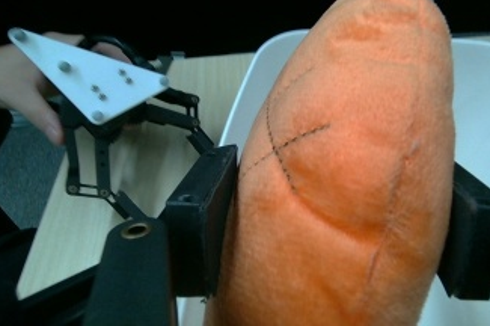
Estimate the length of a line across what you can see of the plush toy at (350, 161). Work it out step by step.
True size ~ 4.8 cm
Endpoints: (249, 138), (451, 185)
Size in the image = sqrt((451 - 249)**2 + (185 - 138)**2) = 207 px
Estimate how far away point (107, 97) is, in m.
0.226
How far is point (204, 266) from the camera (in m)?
0.071
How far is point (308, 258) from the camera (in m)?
0.066
